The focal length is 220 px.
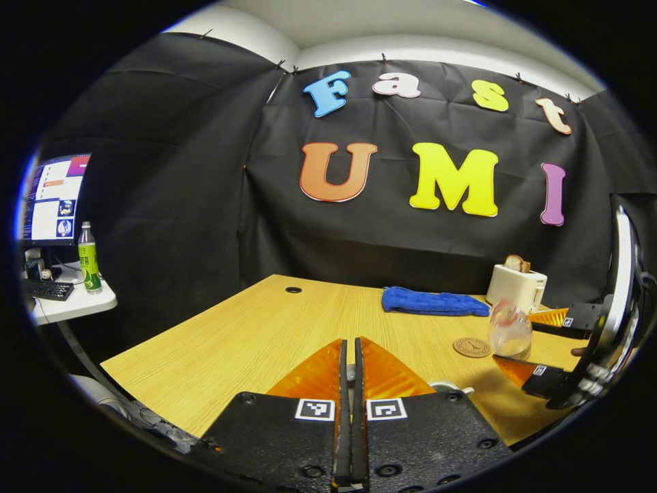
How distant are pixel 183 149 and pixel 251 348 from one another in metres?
0.831

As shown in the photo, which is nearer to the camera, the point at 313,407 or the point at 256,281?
the point at 313,407

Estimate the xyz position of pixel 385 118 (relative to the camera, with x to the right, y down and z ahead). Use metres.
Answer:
(0.226, -0.627, 0.764)

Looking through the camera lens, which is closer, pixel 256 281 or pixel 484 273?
pixel 484 273

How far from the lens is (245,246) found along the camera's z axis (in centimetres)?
93.5

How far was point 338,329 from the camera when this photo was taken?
446 millimetres

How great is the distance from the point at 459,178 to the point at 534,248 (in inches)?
17.11

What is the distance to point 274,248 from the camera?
0.927 m

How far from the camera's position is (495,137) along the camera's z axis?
0.583 meters

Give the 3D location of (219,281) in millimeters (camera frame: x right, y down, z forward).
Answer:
(-482, 167, 866)

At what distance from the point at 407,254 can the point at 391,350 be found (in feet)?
1.457

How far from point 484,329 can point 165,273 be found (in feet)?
3.515

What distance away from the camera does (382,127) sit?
2.531 ft

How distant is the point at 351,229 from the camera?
0.792m

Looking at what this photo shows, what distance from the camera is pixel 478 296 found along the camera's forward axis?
0.656m

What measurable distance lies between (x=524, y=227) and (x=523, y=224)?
15mm

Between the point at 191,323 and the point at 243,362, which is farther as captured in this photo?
the point at 191,323

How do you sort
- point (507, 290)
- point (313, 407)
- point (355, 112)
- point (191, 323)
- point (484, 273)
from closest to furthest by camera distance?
point (313, 407) < point (191, 323) < point (507, 290) < point (484, 273) < point (355, 112)

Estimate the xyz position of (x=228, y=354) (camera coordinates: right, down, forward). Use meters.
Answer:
(-0.176, 0.204, 0.302)

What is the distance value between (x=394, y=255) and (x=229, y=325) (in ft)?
1.911

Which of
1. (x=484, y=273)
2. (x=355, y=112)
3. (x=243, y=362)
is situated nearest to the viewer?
(x=243, y=362)

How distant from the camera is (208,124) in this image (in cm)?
69.4

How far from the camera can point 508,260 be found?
547 millimetres
